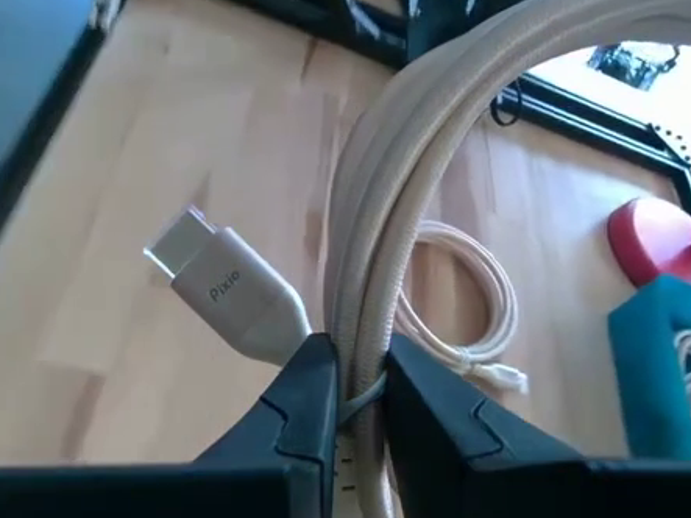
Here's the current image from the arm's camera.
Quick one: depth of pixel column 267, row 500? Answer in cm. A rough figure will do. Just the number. 3
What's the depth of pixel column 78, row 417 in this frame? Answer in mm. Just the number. 299
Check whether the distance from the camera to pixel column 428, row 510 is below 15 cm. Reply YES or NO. YES.
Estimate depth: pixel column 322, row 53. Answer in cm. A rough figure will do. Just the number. 57
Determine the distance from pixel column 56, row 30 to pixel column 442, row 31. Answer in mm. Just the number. 405
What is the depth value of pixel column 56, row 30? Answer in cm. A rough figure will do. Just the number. 44
